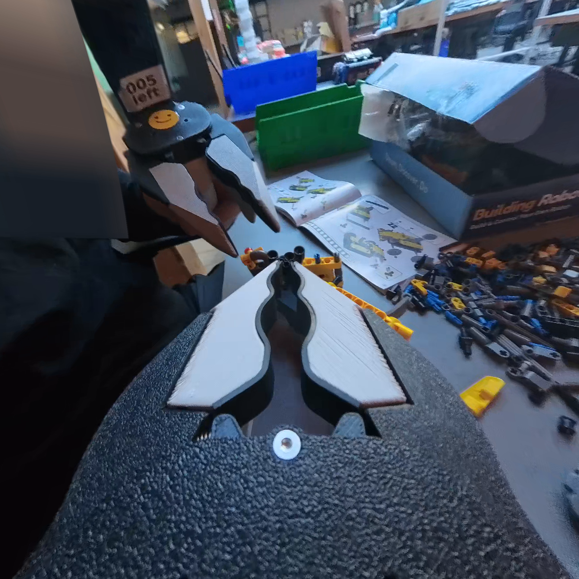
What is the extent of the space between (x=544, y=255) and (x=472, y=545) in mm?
315

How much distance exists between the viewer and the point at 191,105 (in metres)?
0.219

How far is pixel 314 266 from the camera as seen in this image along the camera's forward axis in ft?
0.689

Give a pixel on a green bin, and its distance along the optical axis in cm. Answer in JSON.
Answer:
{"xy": [307, 125], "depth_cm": 51.1}

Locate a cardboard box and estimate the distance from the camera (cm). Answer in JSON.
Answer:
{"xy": [469, 141], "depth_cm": 30.6}

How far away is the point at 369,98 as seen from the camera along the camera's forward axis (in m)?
0.383

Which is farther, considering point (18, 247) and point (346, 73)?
point (346, 73)

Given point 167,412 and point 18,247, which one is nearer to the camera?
point 167,412

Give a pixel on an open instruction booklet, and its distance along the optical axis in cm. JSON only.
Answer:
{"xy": [360, 235], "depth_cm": 32.7}

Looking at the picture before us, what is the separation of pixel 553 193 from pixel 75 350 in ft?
1.630

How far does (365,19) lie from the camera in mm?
4778

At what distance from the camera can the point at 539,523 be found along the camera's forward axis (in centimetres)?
12.7

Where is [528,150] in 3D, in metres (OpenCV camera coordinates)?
(0.228, -0.132, 0.231)

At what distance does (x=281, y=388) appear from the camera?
0.204m

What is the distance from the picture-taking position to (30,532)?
18.9cm

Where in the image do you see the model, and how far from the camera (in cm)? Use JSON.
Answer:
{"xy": [322, 261], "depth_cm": 21.1}

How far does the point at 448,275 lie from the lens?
0.254m

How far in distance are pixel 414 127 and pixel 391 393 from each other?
386mm

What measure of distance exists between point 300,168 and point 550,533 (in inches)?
23.48

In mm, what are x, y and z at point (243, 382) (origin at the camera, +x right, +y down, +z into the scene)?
(-13, 26, 69)

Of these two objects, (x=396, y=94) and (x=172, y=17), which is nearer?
(x=396, y=94)
